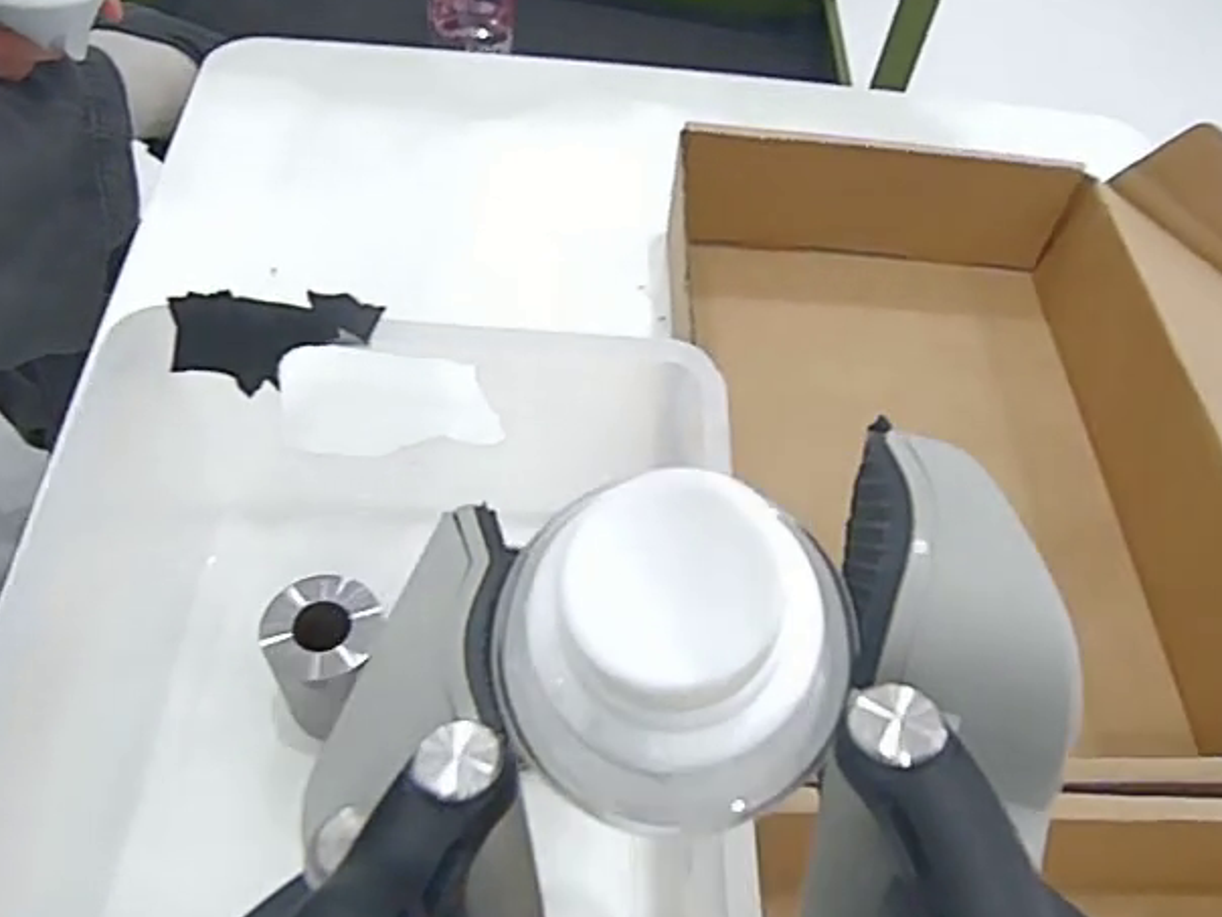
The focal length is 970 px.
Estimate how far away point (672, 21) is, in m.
1.01
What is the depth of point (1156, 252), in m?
0.48
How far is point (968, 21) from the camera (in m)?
2.02
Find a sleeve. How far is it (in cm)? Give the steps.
Location: (322, 662)
Opposite edges: (285, 701), (340, 577)
Apparent size = sqrt((340 - 285)^2 + (701 - 577)^2) = 136 px
Actual size ≈ 4.2 cm
Distance from the camera = focal length * actual size / apparent size = 970 * 4.2 / 136 = 30.0 cm
